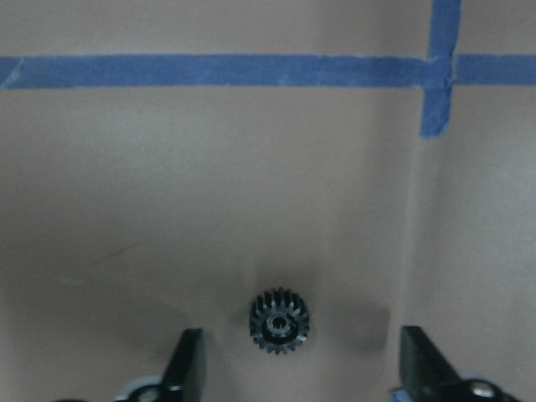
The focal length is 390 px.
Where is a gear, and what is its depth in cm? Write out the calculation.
Position in the image: (278, 314)
Endpoints: (279, 288), (279, 353)
Size in pixels = 353 - 288 = 65 px
Actual size ≈ 2.5 cm
Distance from the camera = focal length × actual size / size in pixels = 390 × 2.5 / 65 = 15.0 cm
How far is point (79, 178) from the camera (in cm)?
13.4
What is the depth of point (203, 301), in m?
0.15
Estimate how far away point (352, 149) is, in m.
0.14
